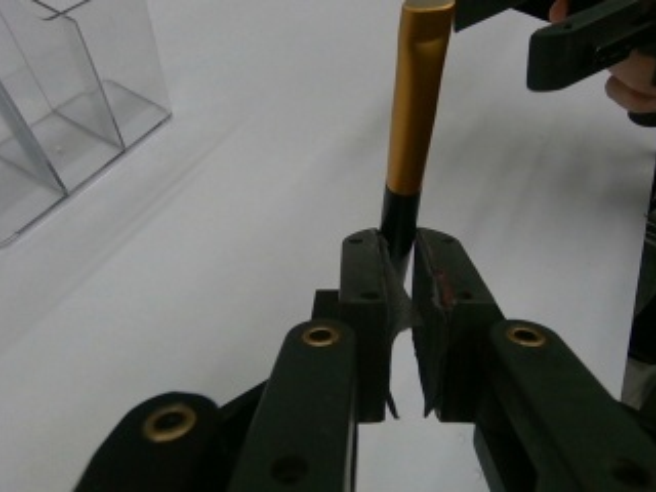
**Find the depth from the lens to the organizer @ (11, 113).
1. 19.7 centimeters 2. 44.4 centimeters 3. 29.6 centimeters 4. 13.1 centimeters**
1

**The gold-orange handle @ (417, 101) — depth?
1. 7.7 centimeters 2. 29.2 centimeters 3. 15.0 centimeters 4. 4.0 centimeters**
1

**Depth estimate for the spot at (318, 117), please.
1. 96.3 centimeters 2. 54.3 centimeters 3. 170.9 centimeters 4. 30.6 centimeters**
4

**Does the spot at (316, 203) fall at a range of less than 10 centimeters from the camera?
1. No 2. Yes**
1

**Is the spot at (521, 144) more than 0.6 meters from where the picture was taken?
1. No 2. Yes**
1

